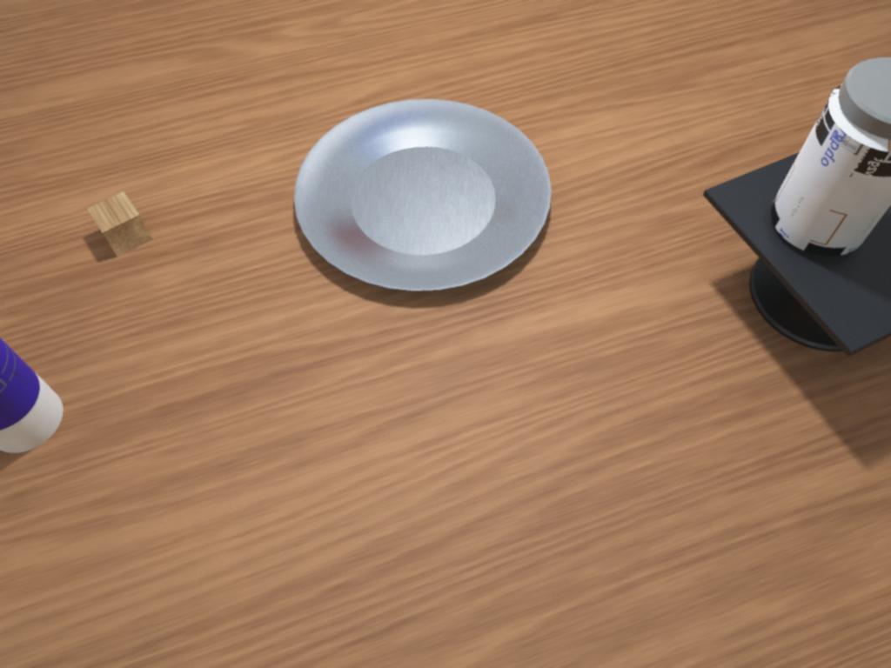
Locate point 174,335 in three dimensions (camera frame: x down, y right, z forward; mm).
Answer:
(1, -239, 647)

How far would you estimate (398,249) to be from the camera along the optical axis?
0.691 meters

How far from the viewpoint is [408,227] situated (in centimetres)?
70.5

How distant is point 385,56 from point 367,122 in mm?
128

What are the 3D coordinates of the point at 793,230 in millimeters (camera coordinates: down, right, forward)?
(-77, 261, 550)

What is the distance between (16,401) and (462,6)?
0.661m

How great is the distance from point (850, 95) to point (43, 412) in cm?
62.2

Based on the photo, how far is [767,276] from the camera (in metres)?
0.666

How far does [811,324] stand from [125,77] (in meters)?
0.759

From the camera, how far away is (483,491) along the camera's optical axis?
56.9 centimetres

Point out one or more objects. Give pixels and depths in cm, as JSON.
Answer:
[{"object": "plate", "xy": [422, 194], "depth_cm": 72.7}]

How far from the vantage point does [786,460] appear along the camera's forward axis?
58.0 cm

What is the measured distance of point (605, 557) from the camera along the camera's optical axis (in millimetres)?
541

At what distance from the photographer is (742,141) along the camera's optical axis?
767 mm

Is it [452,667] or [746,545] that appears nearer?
[452,667]

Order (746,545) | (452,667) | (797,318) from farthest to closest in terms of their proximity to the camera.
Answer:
(797,318) → (746,545) → (452,667)

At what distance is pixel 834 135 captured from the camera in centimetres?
48.2

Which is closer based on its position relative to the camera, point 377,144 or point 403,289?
point 403,289
